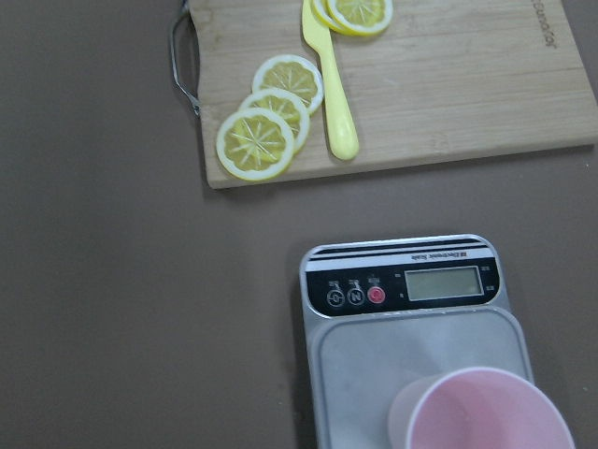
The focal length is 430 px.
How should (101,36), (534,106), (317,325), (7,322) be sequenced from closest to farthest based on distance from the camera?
(317,325) → (7,322) → (534,106) → (101,36)

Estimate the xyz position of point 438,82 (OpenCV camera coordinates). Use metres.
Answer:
(0.123, -0.127, 0.383)

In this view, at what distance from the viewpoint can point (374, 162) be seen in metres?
0.361

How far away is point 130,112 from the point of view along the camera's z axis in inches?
15.16

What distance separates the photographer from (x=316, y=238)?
35.6cm

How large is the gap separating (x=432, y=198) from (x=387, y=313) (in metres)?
0.114

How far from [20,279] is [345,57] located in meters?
0.327

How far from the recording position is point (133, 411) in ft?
1.044

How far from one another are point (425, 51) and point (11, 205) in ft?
1.245

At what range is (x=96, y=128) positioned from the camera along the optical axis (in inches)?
14.99

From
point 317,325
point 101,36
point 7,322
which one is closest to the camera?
point 317,325

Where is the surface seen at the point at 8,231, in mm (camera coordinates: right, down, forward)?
(-235, 4, 350)

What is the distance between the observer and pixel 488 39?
1.299 ft

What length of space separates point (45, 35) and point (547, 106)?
45.8 centimetres

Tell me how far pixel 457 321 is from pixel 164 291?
0.222 meters

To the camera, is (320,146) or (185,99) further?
(185,99)

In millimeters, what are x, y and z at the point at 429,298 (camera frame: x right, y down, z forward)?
(94, 52, 314)

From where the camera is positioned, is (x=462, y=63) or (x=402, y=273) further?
(x=462, y=63)

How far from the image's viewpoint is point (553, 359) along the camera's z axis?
1.090ft

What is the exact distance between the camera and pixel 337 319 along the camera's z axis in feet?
1.001

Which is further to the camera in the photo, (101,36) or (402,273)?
(101,36)

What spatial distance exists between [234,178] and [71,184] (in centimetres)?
14.4

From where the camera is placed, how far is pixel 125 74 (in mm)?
392
